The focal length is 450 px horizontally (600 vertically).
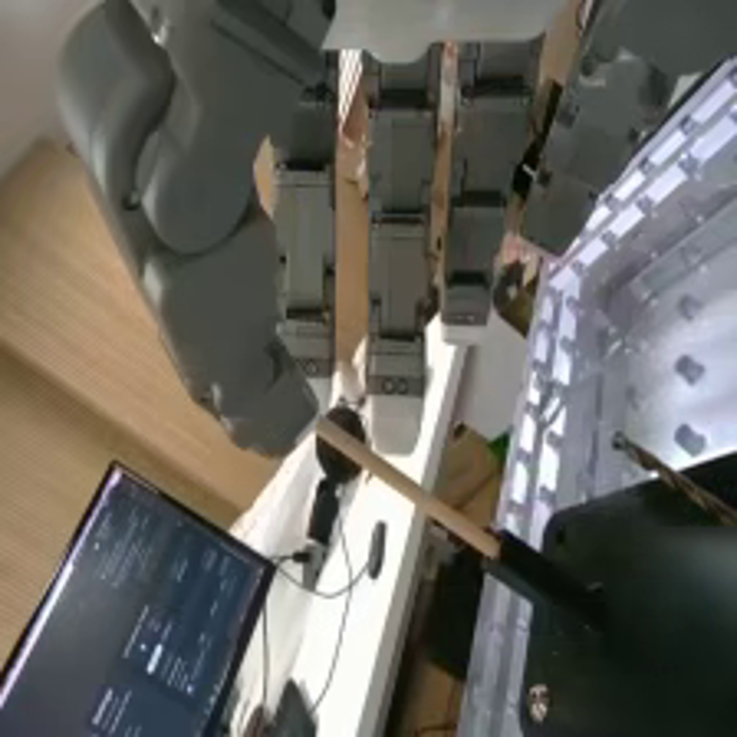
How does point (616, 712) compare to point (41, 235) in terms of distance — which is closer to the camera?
point (616, 712)

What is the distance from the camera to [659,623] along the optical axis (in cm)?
13.8

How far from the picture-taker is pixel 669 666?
131 mm

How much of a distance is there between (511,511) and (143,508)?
72.8 centimetres

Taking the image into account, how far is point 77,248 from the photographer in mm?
2382

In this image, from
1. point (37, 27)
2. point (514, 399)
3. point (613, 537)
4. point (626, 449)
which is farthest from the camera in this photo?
point (37, 27)

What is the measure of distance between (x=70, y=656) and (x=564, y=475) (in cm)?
80.9

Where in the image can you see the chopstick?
(412, 488)

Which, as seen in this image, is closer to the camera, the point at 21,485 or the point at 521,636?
the point at 521,636

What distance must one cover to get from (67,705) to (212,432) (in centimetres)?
167.1

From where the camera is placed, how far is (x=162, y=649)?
0.731 meters

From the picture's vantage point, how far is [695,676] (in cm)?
12.4

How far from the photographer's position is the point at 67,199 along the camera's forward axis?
2.425 metres

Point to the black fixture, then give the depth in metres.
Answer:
(662,613), 0.138 metres

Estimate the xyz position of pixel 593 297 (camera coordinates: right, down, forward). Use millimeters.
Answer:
(129, -30, 262)

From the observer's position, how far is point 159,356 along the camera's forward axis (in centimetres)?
235.8

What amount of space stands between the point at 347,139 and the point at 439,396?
10.473ft

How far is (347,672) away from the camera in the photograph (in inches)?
21.01

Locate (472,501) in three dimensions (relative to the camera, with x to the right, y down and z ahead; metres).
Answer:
(0.425, 0.437, 1.933)
